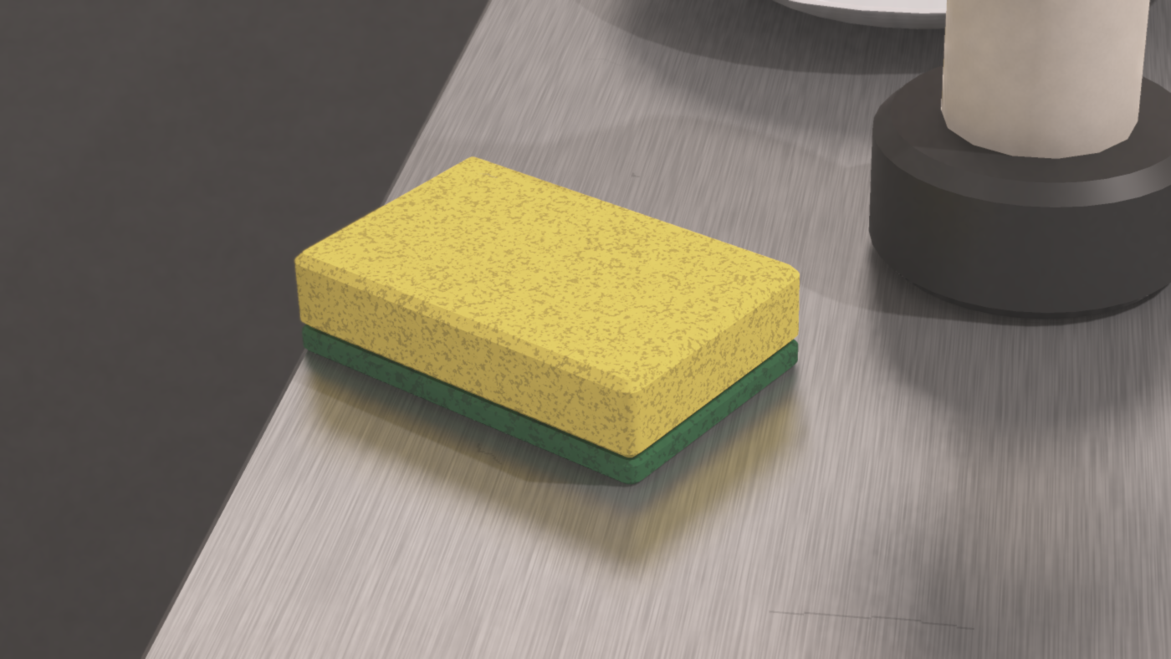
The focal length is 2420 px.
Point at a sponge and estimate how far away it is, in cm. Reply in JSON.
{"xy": [551, 315], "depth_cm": 51.1}
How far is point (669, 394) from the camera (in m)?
0.498
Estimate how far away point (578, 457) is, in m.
0.505
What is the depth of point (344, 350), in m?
0.540
